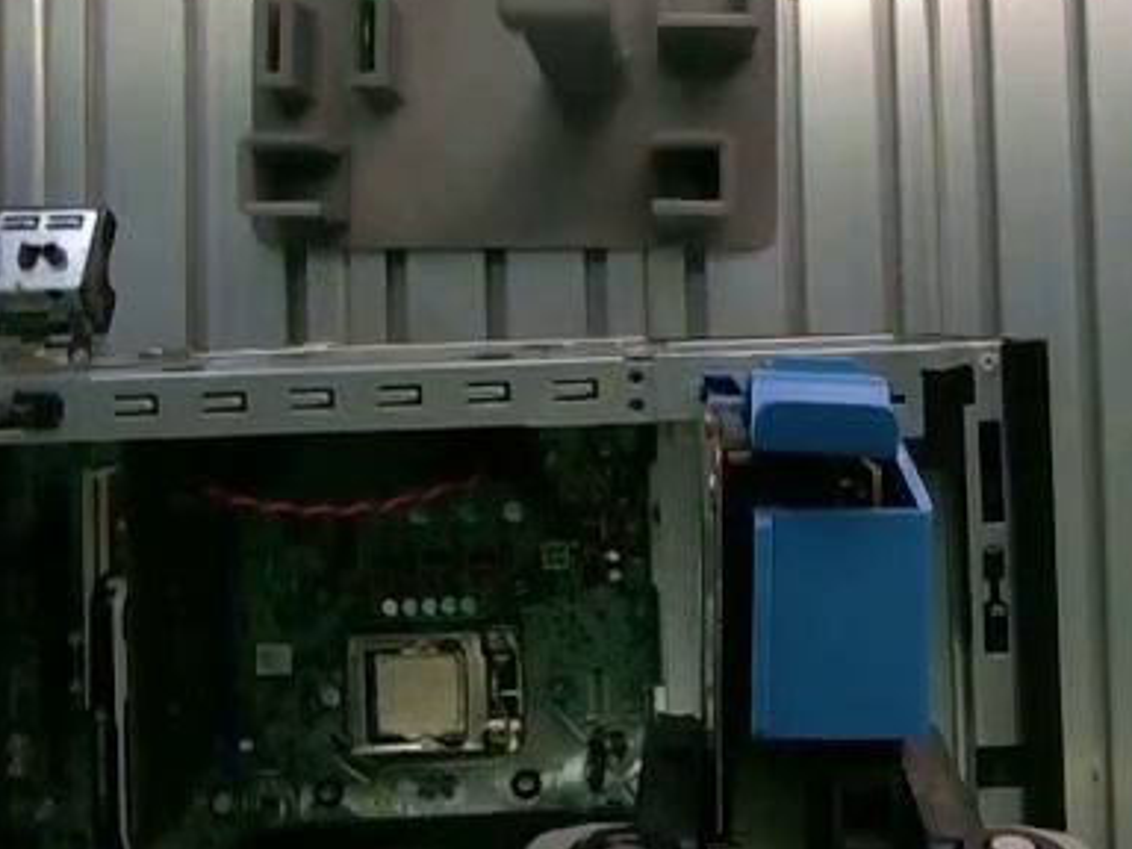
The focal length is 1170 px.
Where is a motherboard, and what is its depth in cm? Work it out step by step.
Position in the image: (331, 638)
Edges: (10, 706), (653, 690)
Span in pixels = sqrt((653 - 10)^2 + (706 - 690)^2) = 643 px
Actual span ≈ 24.1 cm
Distance from the camera = focal length * actual span / span in pixels = 1170 * 24.1 / 643 = 43.9 cm
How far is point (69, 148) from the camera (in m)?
0.459
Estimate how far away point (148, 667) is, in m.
0.378
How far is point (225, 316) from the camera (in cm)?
45.9
